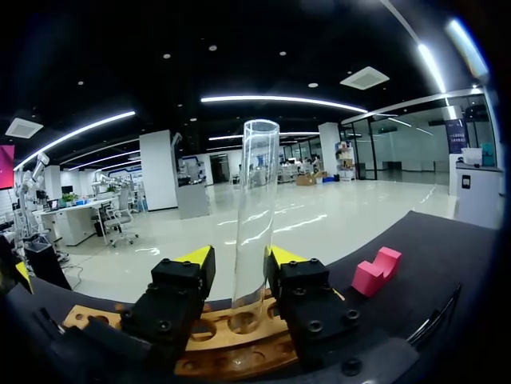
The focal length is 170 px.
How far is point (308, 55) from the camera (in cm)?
225.8
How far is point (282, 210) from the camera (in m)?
3.37
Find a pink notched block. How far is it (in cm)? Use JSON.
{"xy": [371, 276], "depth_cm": 14.7}
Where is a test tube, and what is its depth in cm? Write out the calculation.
Pixel: (259, 155)
Endpoints: (238, 225), (271, 227)
Span in pixels = sqrt((271 - 238)^2 + (227 - 225)^2) = 33 px
Actual span ≈ 1.9 cm
Depth = focal length * actual span / span in pixels = 170 * 1.9 / 33 = 9.8 cm
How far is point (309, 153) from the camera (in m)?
6.06
